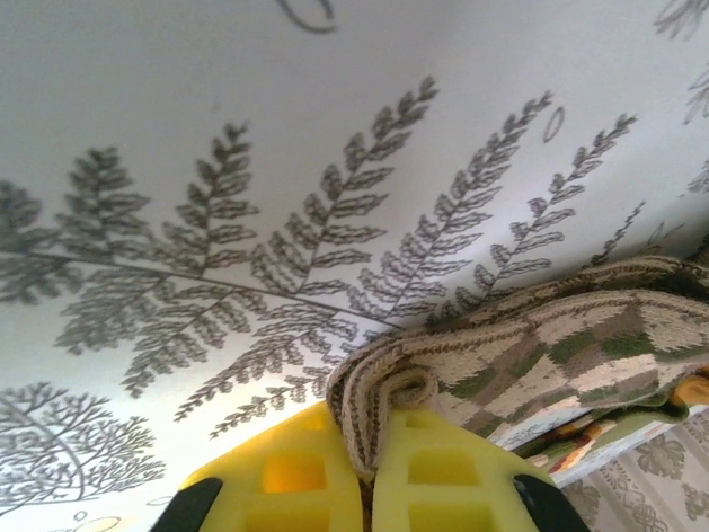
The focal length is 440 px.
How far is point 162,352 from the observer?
2.50 inches

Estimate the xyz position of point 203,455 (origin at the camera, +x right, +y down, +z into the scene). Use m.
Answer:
(-0.032, 0.041, 0.093)

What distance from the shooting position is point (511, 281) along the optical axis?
0.292ft

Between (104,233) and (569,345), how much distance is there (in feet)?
0.30

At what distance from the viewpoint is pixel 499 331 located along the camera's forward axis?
0.09 meters

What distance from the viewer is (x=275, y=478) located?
7.2 centimetres

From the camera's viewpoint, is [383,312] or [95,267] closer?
[95,267]

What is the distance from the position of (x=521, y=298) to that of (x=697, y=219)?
0.167 feet

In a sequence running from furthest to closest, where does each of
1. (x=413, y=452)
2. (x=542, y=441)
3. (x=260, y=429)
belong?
(x=542, y=441)
(x=260, y=429)
(x=413, y=452)

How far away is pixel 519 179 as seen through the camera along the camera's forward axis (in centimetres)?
6.6

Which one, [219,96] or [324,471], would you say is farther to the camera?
[324,471]

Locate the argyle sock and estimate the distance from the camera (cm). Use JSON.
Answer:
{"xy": [559, 344], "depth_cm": 9.6}

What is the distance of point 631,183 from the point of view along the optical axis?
7.9 cm

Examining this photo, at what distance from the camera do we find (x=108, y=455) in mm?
79

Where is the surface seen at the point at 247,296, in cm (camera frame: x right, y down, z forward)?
(-1.5, 0.4, 6.2)

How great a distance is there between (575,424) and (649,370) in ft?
0.52

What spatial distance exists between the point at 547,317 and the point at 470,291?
0.02 meters

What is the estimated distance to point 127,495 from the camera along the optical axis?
9.3 centimetres
